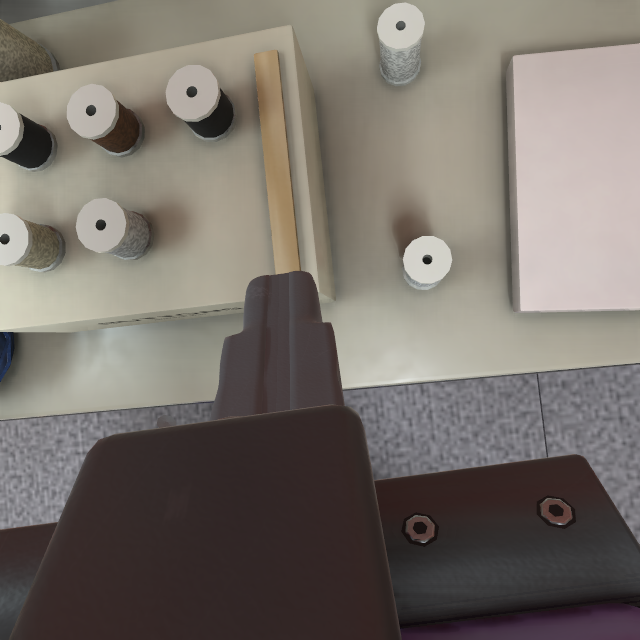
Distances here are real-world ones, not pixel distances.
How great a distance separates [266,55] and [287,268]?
0.117 m

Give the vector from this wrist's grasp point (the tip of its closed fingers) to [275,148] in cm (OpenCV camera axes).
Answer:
(-1.4, -9.0, 11.2)

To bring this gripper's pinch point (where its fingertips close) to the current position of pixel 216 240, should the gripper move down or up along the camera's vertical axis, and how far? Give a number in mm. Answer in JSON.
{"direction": "up", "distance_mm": 41}

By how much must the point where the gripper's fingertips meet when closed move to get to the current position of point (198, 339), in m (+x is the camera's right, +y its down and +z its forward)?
(-0.076, 0.017, 0.198)

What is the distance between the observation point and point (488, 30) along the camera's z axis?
332 mm

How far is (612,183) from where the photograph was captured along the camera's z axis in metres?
0.299

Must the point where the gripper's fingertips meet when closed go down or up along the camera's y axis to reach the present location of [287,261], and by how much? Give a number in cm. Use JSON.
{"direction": "up", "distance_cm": 2.8}

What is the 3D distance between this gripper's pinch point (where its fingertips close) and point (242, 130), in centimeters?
16.0

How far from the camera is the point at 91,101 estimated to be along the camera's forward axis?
258 mm

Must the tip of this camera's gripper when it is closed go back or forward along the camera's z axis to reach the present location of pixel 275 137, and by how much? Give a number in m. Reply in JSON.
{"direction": "forward", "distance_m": 0.112}

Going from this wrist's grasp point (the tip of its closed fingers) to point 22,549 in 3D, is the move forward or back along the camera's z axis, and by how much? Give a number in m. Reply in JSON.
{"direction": "back", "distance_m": 0.087}

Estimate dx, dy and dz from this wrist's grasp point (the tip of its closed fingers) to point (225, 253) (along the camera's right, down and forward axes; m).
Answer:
(-0.042, -0.034, 0.119)

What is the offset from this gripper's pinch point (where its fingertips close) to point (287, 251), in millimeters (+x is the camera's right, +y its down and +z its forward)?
(-7, -34, 109)

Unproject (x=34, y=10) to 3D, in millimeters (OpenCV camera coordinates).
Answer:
(-239, -260, 419)

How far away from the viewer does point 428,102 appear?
337mm

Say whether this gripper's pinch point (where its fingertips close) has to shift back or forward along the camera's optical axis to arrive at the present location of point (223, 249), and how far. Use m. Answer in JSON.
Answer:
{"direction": "forward", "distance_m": 0.119}

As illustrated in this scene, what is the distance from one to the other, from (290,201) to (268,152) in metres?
0.030

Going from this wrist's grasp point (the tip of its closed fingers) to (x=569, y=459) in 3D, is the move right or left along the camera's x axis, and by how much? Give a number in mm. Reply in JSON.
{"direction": "right", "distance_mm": 46}

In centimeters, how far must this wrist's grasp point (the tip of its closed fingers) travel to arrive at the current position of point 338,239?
19.4
